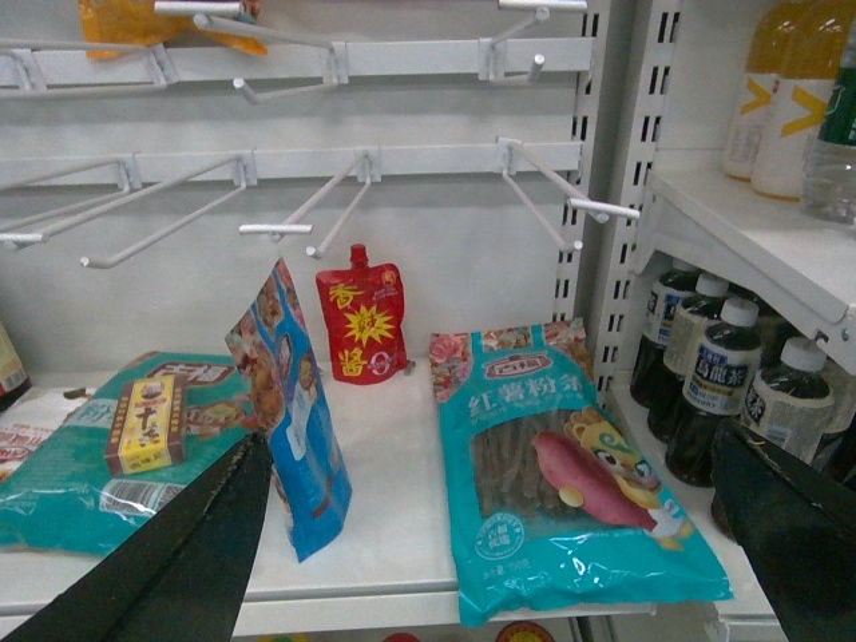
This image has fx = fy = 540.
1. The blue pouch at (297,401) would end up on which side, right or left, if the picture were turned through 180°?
right
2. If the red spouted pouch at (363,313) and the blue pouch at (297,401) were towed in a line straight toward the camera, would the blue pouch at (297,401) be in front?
yes
